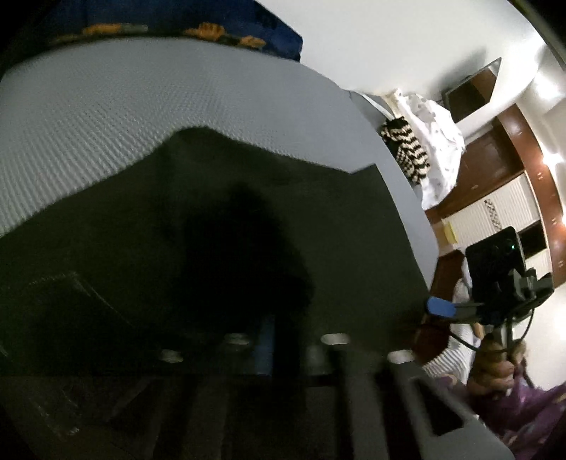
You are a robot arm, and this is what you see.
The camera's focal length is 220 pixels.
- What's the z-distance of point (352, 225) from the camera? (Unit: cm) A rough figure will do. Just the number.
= 21
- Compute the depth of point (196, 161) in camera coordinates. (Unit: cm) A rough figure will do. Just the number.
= 14
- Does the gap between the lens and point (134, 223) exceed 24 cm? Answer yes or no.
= no
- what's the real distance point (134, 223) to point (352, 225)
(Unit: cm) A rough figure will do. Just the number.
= 19
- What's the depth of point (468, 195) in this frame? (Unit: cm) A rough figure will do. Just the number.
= 280
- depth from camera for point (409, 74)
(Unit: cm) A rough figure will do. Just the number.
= 67
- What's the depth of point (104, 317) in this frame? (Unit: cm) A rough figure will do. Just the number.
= 8
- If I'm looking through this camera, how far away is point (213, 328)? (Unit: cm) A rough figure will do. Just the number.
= 11
